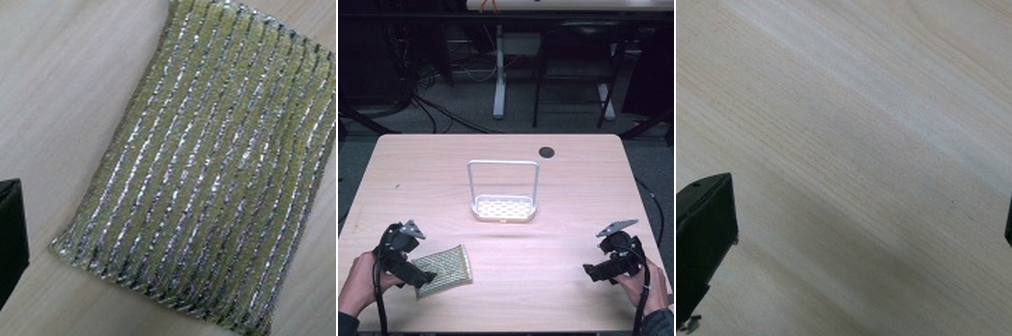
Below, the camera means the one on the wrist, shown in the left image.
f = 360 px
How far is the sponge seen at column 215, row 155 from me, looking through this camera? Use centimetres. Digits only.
15.4
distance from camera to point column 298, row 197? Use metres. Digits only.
0.155
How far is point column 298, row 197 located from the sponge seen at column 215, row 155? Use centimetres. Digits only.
4.0
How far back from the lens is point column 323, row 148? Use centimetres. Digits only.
16.0
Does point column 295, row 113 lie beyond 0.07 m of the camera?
Yes
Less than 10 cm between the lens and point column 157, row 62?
No
